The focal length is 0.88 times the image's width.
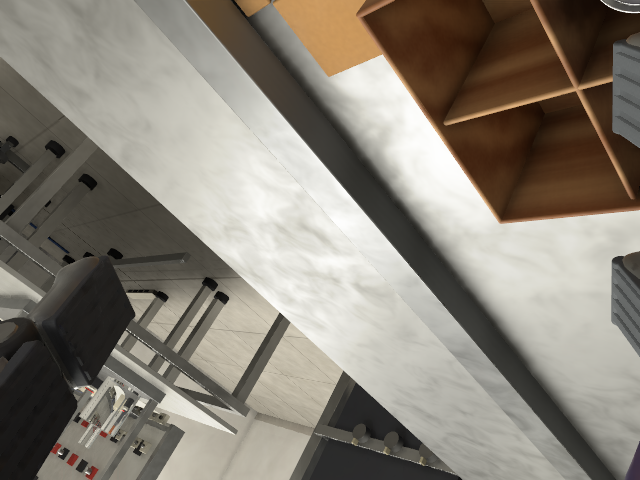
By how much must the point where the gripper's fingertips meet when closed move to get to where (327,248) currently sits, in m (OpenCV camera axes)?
(0.001, 0.009, 0.530)

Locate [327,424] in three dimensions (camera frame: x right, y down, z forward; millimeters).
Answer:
(29, 717, 2190)

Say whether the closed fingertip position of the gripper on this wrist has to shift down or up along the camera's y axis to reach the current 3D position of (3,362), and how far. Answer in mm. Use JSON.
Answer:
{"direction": "down", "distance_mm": 24}

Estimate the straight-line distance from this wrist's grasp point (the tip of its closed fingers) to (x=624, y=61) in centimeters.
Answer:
7.3

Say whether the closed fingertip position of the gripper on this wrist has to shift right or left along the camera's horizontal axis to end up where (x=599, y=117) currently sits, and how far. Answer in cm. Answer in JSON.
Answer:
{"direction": "right", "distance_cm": 11.9}

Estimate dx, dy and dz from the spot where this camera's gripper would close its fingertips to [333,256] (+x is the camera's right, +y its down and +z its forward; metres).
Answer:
(0.008, 0.019, 0.539)

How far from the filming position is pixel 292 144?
481 mm

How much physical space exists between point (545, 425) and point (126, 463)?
10.352 feet

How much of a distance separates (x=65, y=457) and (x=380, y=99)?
4.153m

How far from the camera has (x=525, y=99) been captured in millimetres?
263

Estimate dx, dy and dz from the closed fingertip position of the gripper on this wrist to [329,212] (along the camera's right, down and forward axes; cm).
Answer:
(0.1, -2.7, 39.4)

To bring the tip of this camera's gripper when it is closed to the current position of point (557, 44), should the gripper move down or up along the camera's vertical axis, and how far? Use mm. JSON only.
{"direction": "up", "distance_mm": 82}

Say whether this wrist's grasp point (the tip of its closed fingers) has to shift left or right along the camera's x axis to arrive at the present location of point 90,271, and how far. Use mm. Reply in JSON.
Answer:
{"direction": "left", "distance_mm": 67}

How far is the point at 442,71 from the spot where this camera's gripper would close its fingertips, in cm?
18.9

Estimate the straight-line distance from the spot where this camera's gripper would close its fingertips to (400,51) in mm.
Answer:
166

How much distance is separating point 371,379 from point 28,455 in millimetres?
905

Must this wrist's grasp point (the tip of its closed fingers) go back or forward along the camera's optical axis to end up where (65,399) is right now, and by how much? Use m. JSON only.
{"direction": "back", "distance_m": 0.022}

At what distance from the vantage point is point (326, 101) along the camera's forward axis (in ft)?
1.549

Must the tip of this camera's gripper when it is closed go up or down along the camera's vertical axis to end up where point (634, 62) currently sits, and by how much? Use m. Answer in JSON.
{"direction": "up", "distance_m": 0.036}

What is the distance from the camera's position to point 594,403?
67.1 cm
